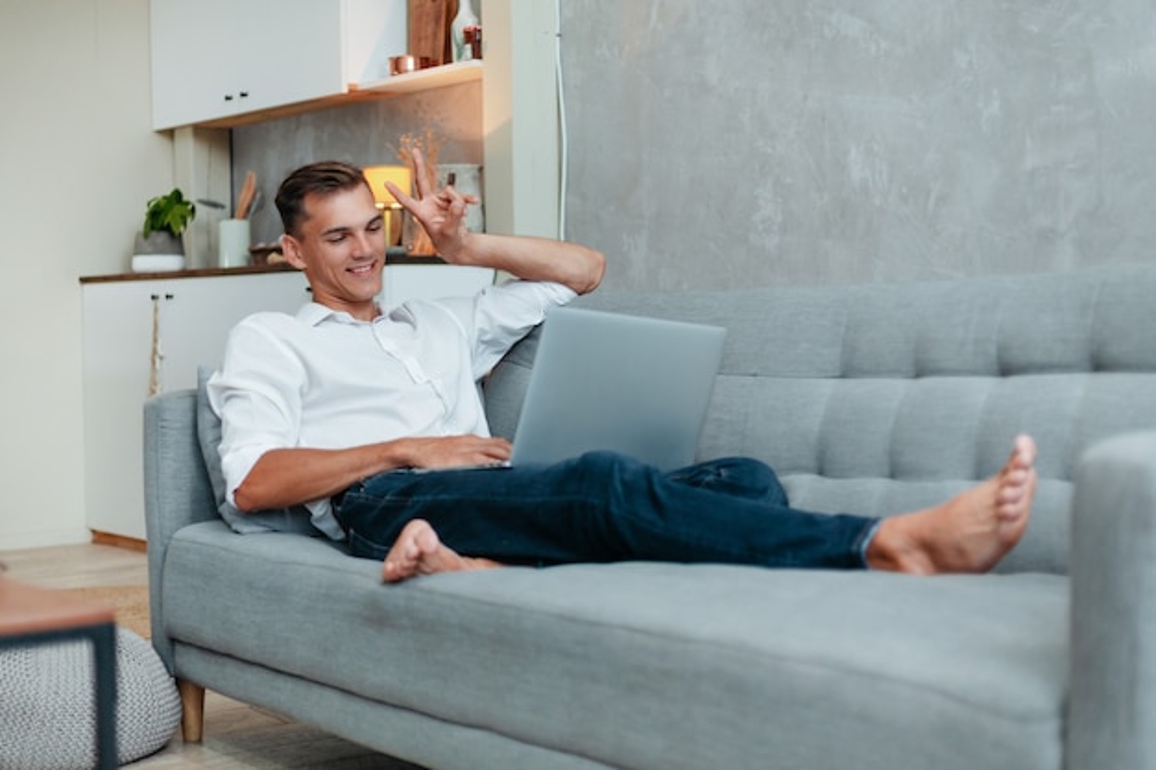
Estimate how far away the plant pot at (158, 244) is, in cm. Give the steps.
Endpoints: (134, 242), (183, 243)
Actual span ≈ 18.0 cm
Span in the image = sqrt((183 - 134)^2 + (243 - 242)^2) = 49 px
Focal length ≈ 1510 px
Depth = focal length * actual span / span in the image = 1510 * 18.0 / 49 = 554.7 cm
